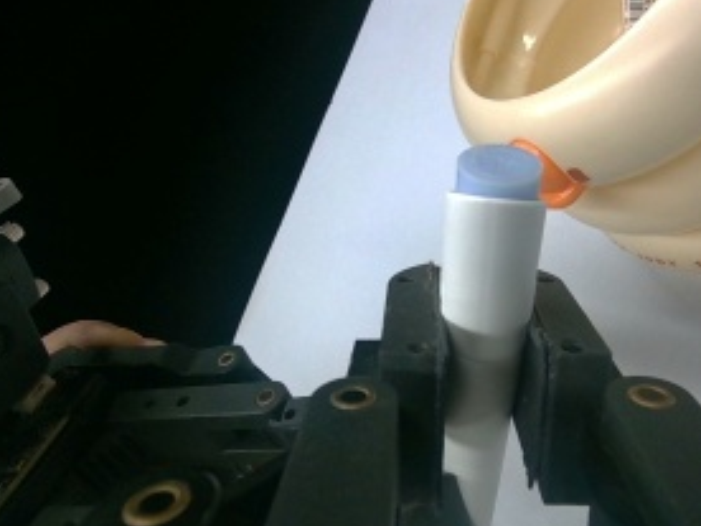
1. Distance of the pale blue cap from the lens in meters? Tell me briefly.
Seen from the camera, the pale blue cap lies at a depth of 0.08 m.
